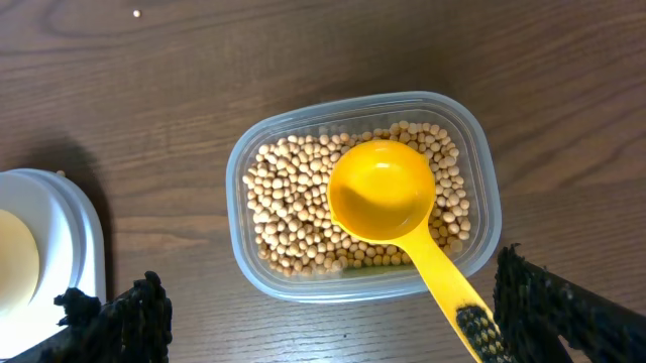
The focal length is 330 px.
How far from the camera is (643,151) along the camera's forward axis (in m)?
0.243

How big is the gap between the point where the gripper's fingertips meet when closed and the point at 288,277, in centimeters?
11.2

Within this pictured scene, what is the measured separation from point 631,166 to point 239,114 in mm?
312

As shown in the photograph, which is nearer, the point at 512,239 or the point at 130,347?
the point at 130,347

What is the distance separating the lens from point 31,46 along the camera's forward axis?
0.333 meters

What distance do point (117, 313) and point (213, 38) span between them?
0.285 m

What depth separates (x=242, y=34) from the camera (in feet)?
0.984

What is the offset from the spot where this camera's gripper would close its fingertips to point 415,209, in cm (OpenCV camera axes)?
(5.8, -1.7, 10.3)

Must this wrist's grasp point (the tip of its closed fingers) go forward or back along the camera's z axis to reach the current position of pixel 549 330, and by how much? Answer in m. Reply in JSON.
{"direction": "back", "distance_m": 0.029}

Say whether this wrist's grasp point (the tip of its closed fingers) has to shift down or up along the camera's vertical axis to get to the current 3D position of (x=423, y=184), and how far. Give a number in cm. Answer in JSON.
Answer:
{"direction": "up", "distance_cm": 3.2}

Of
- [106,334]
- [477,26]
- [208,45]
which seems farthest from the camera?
[208,45]

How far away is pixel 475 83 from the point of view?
0.266 meters

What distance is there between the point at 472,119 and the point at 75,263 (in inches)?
12.44

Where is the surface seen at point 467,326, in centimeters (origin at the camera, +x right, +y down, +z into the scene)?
(7.8, 7.7, 17.1)

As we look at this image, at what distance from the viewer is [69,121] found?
1.041ft

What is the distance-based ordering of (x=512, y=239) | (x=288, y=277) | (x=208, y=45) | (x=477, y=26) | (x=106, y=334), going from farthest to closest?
(x=208, y=45), (x=477, y=26), (x=512, y=239), (x=288, y=277), (x=106, y=334)

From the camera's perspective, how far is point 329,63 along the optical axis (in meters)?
0.285

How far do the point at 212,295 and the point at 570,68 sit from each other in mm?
347

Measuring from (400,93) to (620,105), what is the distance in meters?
0.188

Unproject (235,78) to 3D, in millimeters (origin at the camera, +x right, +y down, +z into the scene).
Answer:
(-76, -92, 296)

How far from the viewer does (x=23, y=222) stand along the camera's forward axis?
263mm

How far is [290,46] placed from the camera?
29.2cm

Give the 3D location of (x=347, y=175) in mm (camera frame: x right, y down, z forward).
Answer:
(18, -3, 215)

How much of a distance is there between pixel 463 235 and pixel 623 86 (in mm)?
189

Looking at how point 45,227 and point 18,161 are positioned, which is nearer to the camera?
point 45,227

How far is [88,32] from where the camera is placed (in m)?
0.325
